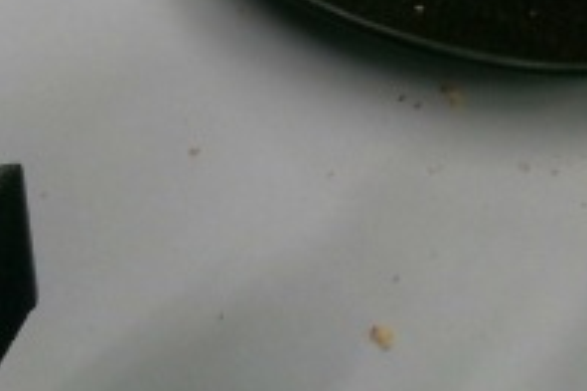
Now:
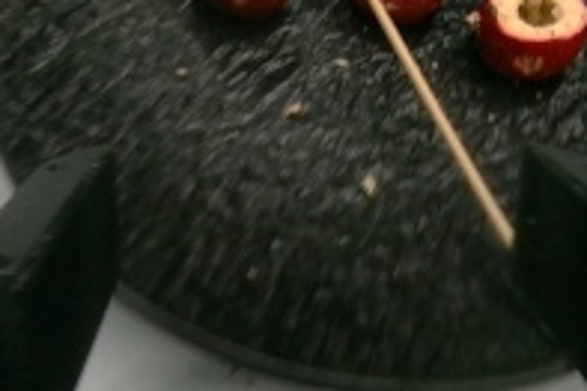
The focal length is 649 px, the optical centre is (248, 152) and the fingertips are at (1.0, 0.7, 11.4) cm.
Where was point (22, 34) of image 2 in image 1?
out of view
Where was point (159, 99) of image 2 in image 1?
out of view
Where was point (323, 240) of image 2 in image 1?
out of view
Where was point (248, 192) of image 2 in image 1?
out of view
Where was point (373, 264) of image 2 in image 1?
[511, 9]
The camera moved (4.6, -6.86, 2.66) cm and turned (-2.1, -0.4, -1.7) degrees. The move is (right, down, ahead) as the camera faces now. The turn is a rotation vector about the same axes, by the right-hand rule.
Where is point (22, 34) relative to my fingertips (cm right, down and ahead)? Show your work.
Match in image 1: out of view, so can't triangulate
Depth by eye ≈ 16.8 cm
Right of the camera = (x - centre x) * depth / focal length = (22 - 248) * 16.8 / 649 = -5.9 cm
Down from the camera = (y - centre y) * depth / focal length = (34 - 152) * 16.8 / 649 = -3.1 cm
From the fingertips = (right, down, depth) - fingertips = (-5.9, -3.1, 16.8) - (1.0, 0.7, 11.4) = (-6.9, -3.8, 5.4) cm
If I closed now, would that point be between the fingertips? no
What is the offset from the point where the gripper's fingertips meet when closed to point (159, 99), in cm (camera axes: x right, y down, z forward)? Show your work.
Match in image 1: out of view, so can't triangulate
Depth by eye ≈ 16.9 cm
Right of the camera = (x - centre x) * depth / focal length = (159 - 248) * 16.9 / 649 = -2.3 cm
Down from the camera = (y - centre y) * depth / focal length = (99 - 152) * 16.9 / 649 = -1.4 cm
From the fingertips = (right, down, depth) - fingertips = (-2.3, -1.4, 16.9) - (1.0, 0.7, 11.4) = (-3.3, -2.1, 5.5) cm
If I closed now, would that point be between the fingertips? no
